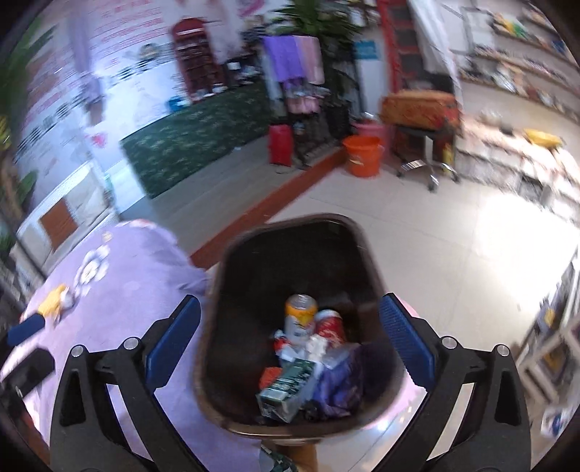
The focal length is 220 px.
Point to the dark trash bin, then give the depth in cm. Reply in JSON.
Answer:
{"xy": [232, 327], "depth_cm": 28.3}

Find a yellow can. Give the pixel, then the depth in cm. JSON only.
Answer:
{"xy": [299, 316], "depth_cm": 40.3}

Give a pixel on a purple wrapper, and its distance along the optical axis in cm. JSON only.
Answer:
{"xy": [344, 385], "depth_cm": 30.9}

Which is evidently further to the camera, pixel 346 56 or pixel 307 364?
pixel 346 56

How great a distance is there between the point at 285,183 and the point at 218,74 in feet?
6.862

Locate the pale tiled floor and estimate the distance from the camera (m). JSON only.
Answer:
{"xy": [453, 261], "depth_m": 0.833}

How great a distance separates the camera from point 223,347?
24.0cm

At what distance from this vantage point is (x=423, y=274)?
841 mm

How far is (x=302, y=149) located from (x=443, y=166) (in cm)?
106.7

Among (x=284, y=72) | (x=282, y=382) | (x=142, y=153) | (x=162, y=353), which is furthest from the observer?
(x=142, y=153)

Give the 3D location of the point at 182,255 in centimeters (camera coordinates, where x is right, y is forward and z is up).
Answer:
(-19.9, 37.3, -3.7)

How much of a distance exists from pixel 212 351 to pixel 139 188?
107.60 inches

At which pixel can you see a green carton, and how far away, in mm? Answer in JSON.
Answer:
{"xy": [286, 389], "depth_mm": 256}

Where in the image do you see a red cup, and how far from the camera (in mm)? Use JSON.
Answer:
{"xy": [330, 327], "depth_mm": 430}

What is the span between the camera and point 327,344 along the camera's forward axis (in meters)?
0.370

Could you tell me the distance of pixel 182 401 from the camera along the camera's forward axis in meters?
0.149

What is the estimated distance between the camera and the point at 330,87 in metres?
1.586

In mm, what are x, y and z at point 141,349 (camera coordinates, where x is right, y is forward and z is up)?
(-56, 61, -43)

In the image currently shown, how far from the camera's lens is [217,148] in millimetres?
2314

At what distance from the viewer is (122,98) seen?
162.7 centimetres

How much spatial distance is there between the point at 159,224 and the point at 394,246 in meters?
1.626

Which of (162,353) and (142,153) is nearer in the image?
(162,353)

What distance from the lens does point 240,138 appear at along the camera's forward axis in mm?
2466
